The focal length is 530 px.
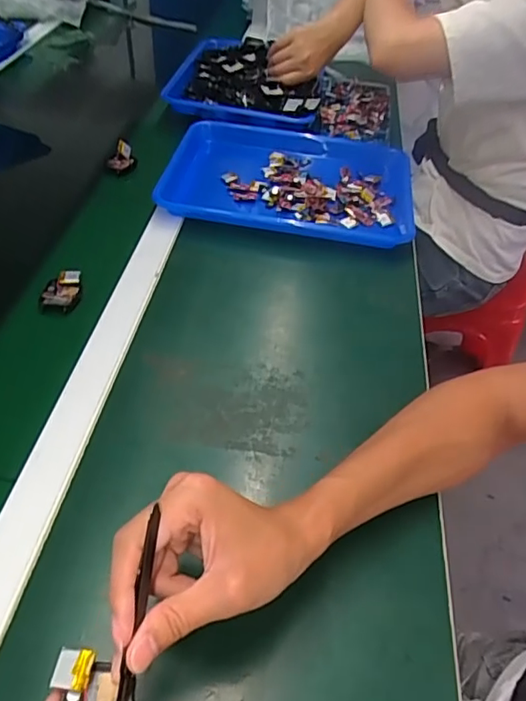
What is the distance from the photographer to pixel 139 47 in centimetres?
156.9

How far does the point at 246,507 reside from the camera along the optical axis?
31.8cm

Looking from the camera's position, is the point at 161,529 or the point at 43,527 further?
the point at 43,527

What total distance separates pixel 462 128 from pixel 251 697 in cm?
81.4

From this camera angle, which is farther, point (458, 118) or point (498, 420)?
point (458, 118)

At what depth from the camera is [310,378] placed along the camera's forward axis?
20.41 inches

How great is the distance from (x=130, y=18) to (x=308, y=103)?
70.8 centimetres

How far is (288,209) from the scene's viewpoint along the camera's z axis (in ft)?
2.303

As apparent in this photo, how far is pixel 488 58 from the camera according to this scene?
0.717 metres

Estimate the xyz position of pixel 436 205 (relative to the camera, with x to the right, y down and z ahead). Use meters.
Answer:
(0.312, -0.261, 0.960)

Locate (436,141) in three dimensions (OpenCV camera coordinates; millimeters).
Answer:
(357, -429, 1098)

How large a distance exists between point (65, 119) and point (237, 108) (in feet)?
1.134

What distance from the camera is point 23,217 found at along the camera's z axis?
96.4cm

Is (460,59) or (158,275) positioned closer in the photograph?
(158,275)

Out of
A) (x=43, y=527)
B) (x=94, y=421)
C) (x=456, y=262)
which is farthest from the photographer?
(x=456, y=262)

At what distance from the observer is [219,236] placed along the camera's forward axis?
67.8cm

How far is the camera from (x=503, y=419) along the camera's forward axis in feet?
1.389

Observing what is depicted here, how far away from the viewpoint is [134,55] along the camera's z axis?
5.304 feet

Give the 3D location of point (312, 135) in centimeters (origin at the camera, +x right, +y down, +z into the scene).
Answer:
(7.6, -32.9, 81.7)

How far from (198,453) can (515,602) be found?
0.941 m

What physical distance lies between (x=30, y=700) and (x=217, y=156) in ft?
2.291

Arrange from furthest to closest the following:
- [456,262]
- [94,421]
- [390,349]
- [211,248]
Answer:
[456,262] → [211,248] → [390,349] → [94,421]

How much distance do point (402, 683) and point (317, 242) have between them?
48.3 centimetres
